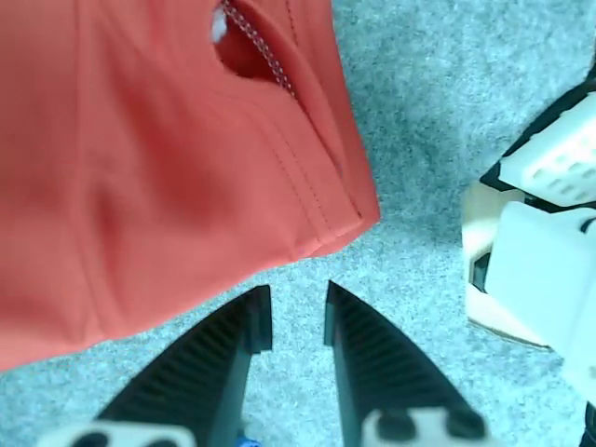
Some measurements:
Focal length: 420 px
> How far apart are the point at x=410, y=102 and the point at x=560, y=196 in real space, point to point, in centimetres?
I get 7.8 centimetres.
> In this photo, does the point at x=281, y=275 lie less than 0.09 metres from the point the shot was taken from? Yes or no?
no
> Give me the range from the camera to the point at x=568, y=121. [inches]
6.8 inches.
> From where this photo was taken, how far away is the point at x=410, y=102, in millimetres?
The camera is 166 millimetres from the point at x=410, y=102.
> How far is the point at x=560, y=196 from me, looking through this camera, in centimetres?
Its depth is about 18.0 centimetres.
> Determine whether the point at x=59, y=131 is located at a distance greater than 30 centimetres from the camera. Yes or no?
no
